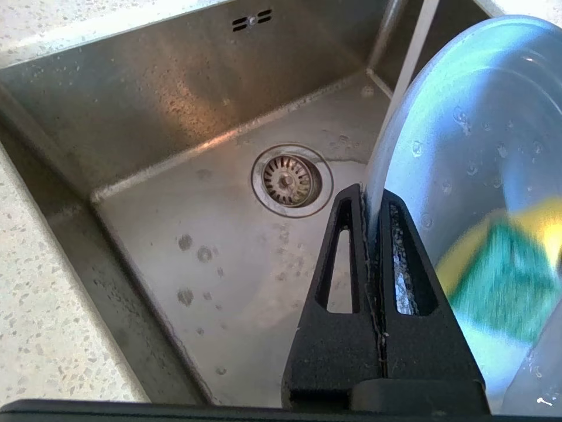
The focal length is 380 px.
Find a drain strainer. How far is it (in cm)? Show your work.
Position in the image: (291, 173)
Edge pixels: (252, 180), (332, 180)
Span in the image = 332 − 252 = 80 px
Real span ≈ 11.4 cm
Depth = focal length × real span ÷ span in the image = 380 × 11.4 ÷ 80 = 54.1 cm
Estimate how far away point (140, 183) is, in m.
0.49
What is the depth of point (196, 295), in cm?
46.0
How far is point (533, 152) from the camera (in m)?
0.21
